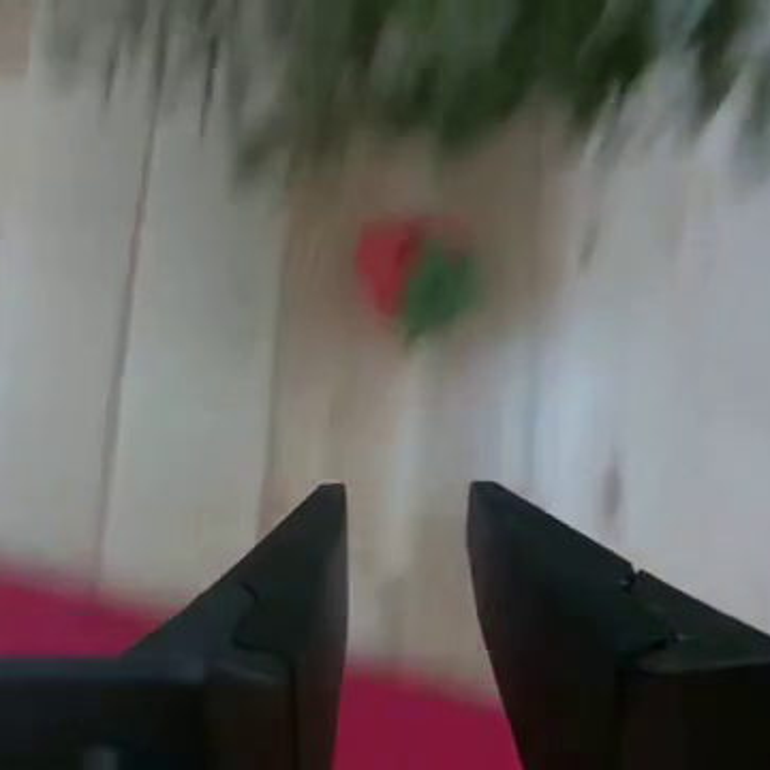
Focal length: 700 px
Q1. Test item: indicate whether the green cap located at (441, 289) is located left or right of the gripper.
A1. right

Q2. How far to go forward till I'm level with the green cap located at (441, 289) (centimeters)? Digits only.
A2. 11.1

